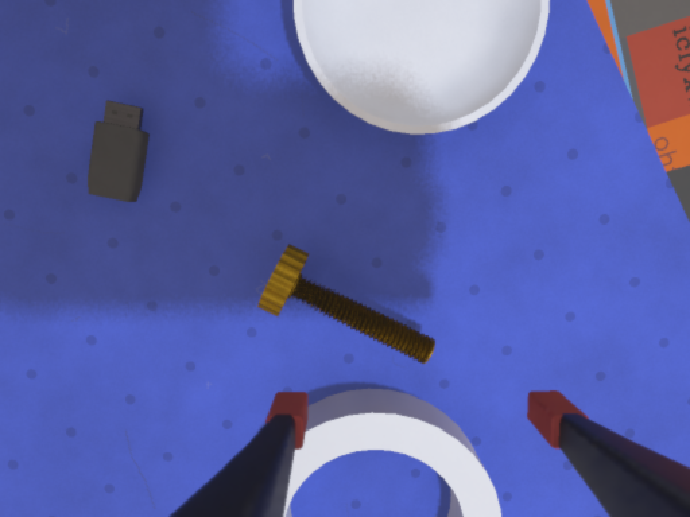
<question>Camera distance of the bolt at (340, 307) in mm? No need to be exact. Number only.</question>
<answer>185</answer>
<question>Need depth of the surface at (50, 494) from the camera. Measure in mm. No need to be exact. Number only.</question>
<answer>214</answer>
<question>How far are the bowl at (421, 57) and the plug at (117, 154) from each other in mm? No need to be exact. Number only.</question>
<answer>129</answer>
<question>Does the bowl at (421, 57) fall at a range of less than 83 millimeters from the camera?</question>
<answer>no</answer>
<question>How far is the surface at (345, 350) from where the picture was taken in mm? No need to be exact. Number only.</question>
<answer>206</answer>
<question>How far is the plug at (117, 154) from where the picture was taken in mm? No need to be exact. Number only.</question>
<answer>184</answer>
